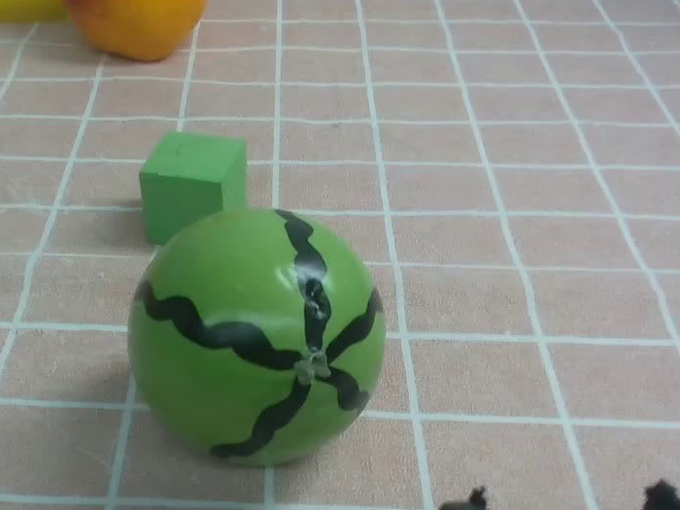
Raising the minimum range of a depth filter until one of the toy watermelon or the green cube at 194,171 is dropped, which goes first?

the toy watermelon

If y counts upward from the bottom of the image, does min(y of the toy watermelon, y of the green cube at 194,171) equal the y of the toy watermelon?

yes

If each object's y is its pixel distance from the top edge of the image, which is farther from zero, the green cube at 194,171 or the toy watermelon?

the toy watermelon

